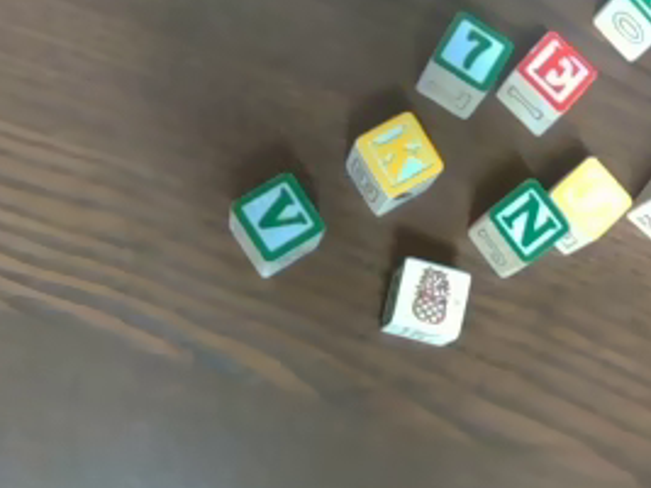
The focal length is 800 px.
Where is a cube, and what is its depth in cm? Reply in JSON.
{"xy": [393, 157], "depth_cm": 34.7}
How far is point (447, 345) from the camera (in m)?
0.37
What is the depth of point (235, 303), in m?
0.36
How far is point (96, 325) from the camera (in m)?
0.35
